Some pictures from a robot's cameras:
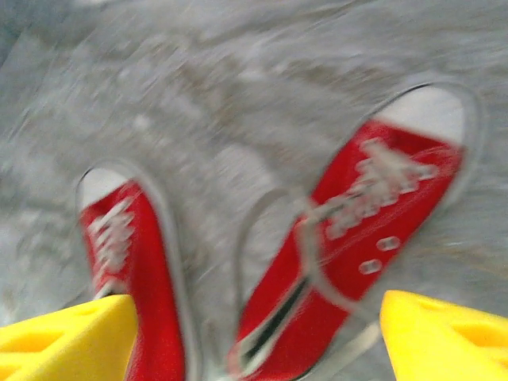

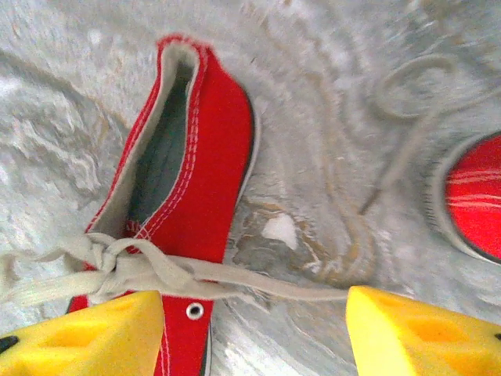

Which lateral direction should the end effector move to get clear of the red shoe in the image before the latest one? right
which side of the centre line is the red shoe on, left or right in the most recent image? right
